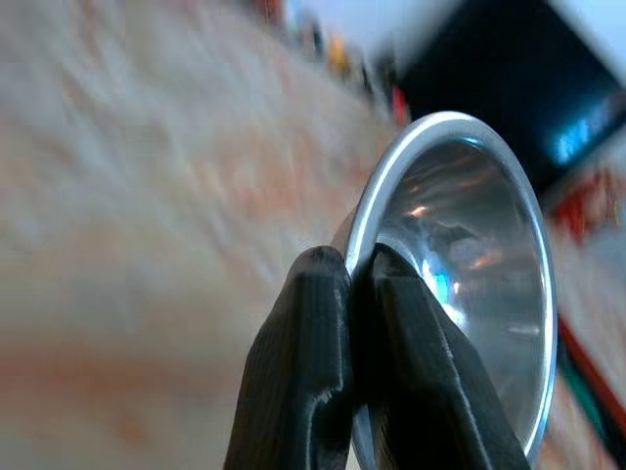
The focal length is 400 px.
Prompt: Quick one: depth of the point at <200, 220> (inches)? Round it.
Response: Close to 10 in.

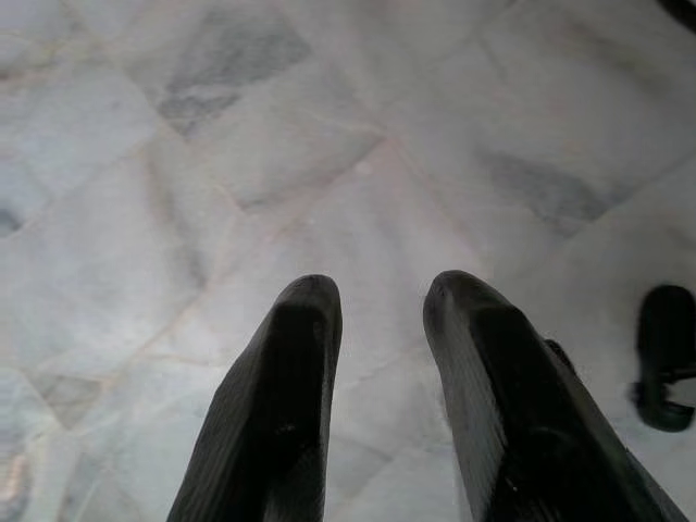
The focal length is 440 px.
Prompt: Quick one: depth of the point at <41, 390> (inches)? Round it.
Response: Close to 29 in.

